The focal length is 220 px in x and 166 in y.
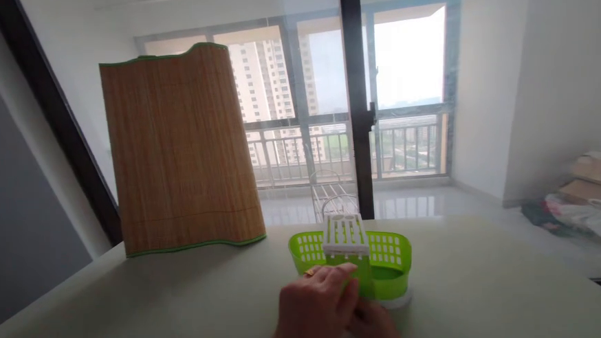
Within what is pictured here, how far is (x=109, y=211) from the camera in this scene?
3.309ft

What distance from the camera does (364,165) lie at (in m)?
0.83

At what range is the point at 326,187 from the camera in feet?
5.68

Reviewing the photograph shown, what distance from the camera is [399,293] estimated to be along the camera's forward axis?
0.44m

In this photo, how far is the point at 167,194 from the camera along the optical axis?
2.245 ft

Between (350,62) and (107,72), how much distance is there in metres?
0.80

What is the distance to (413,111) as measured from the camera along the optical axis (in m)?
0.81

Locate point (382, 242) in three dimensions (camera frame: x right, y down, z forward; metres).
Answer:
(0.182, 0.214, 0.509)

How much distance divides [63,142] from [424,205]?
3.78 meters

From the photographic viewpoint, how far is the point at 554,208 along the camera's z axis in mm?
1904

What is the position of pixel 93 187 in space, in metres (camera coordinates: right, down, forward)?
(-0.922, 0.109, 0.942)

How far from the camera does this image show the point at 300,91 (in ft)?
6.19

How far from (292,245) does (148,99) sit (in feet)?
2.38

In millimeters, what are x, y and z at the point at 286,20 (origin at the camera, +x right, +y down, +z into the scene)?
(-136, -1927, 1947)

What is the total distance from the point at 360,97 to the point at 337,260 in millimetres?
644

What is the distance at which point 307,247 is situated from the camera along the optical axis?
53.7 centimetres
